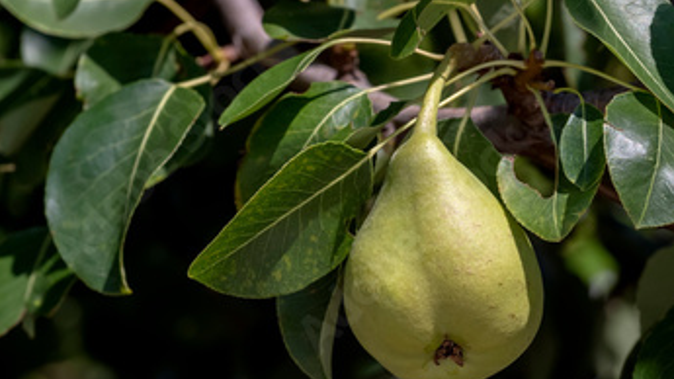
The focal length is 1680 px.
**Question:** Which one is closer up, the green leaf at pixel (112, 174) or the yellow-green pear at pixel (442, 268)?
**Answer:** It's the yellow-green pear.

**Question:** Depth estimate for the brown branch at pixel (520, 102), please.
**Answer:** Maybe 54.7 centimetres.

**Question:** What's the distance from my viewpoint to the pear stem at pixel (436, 90)?
**Answer:** That's 50.9 centimetres.

**Question:** Give the 3D distance separating the green leaf at pixel (112, 174) and the pear stem at pixel (436, 90).
**Answer:** Around 12.5 centimetres, point to point.

**Question:** Please tell me the depth of the spot at (663, 84) as seen from the camera.
**Answer:** Roughly 49.6 centimetres from the viewpoint.

**Question:** In the actual world, the brown branch at pixel (520, 102) is how far from the yellow-green pear at pixel (442, 268)?
**Answer:** approx 9.5 centimetres

**Question:** Which of these two is further from the camera: the spot at (463, 358), the spot at (168, 245)?
**Answer:** I think the spot at (168, 245).

